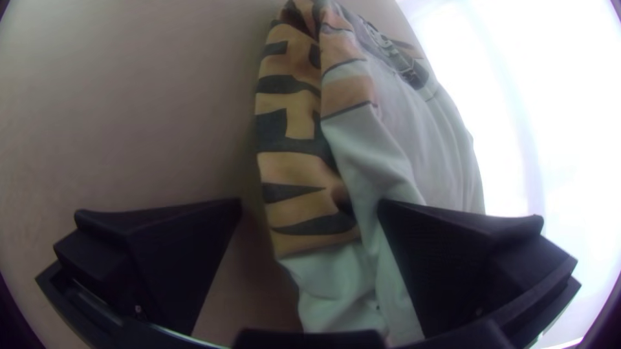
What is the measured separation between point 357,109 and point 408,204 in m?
0.049

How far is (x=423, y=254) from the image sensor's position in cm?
6.4

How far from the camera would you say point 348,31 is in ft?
0.388

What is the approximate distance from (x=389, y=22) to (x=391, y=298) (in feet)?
1.175

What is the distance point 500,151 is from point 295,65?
614 millimetres

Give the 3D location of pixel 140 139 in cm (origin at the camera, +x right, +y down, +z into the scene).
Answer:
(-8.6, -0.4, 8.8)

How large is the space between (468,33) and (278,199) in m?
0.716

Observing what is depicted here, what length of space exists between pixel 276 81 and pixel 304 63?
0.019 m

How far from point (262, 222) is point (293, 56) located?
0.306 ft

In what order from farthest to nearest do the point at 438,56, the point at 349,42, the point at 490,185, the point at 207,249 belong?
the point at 438,56, the point at 490,185, the point at 349,42, the point at 207,249

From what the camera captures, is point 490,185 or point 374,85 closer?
point 374,85

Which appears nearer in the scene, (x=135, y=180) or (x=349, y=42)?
(x=135, y=180)

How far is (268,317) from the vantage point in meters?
0.099

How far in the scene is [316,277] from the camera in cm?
8.7

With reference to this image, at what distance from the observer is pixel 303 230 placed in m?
0.090

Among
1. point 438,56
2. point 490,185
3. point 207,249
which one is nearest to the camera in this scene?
point 207,249

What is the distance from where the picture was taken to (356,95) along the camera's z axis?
0.334 feet

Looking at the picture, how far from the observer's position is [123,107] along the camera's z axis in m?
0.085

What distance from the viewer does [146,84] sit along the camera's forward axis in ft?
0.310

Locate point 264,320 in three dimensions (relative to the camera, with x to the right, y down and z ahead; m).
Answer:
(-0.027, 0.099, 0.097)

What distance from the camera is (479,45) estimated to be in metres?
0.455

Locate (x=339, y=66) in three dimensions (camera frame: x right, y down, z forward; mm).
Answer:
(14, -41, 106)

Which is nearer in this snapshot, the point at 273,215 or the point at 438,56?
the point at 273,215
